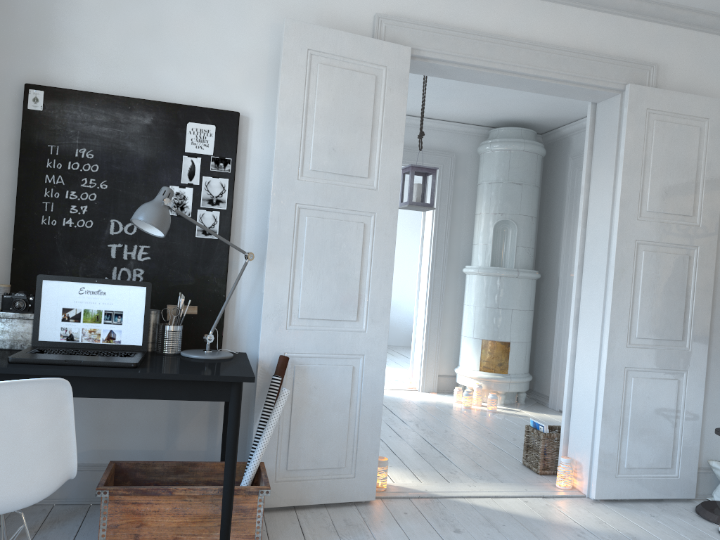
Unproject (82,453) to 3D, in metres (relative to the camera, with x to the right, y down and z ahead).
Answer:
(-1.31, 0.81, 2.94)

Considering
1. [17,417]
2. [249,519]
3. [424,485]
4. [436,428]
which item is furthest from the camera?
[436,428]

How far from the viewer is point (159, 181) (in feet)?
9.62

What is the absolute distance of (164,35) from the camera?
9.75 ft

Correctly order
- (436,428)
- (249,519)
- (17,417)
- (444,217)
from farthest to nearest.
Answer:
(444,217), (436,428), (249,519), (17,417)

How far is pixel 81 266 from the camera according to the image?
2862 mm

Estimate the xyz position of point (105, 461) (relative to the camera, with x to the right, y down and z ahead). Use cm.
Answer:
(-121, 86, 297)

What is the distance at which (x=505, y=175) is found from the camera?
610cm

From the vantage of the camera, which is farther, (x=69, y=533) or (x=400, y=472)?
(x=400, y=472)

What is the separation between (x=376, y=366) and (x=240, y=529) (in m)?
1.03

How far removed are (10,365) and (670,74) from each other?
3.67 meters

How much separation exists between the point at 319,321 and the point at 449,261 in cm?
371

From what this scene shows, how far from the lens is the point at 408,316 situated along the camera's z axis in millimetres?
10646

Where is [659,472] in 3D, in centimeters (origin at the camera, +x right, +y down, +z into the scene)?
(172, 110, 359)

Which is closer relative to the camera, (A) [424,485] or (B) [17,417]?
(B) [17,417]

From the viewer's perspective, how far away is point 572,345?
383 centimetres

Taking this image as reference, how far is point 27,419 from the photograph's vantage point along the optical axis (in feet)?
5.65

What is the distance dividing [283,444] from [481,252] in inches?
147

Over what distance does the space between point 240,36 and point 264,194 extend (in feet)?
2.54

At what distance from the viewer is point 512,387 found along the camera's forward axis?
606 centimetres

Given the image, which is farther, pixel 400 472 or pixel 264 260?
pixel 400 472

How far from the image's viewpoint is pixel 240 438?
10.2 ft

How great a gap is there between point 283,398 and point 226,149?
47.9 inches
